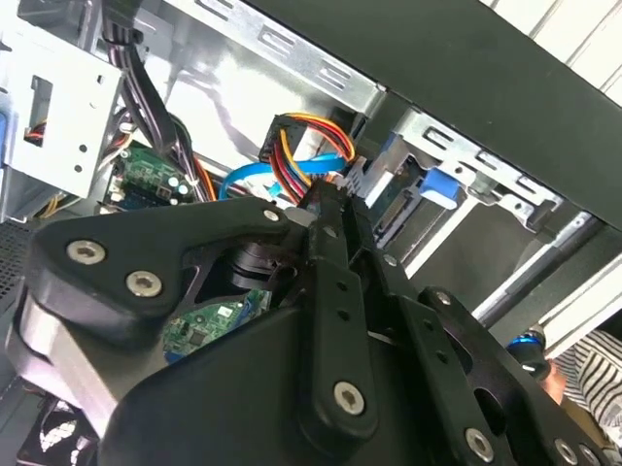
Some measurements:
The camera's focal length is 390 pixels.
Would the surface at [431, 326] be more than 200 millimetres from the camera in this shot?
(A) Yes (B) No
(B) No
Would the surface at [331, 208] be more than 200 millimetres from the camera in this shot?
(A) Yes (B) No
(B) No
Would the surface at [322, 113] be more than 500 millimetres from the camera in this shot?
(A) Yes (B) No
(B) No
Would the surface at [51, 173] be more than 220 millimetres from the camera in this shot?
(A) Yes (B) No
(B) No
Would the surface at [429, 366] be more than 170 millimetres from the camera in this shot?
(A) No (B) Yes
(A) No
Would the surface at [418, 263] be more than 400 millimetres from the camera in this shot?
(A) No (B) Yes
(A) No
